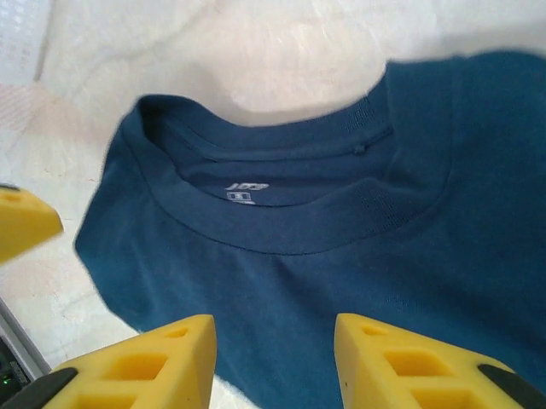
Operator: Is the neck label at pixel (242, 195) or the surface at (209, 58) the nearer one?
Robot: The neck label at pixel (242, 195), I think.
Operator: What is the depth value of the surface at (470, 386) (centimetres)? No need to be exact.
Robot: Estimated at 6cm.
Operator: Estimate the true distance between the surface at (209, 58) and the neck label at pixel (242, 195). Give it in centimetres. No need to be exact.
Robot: roughly 12cm
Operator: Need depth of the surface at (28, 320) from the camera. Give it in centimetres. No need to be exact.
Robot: The surface at (28, 320) sits about 42cm away.
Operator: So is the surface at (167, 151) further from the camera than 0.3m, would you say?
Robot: No
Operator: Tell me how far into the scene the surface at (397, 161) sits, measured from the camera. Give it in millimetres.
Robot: 140mm, roughly.
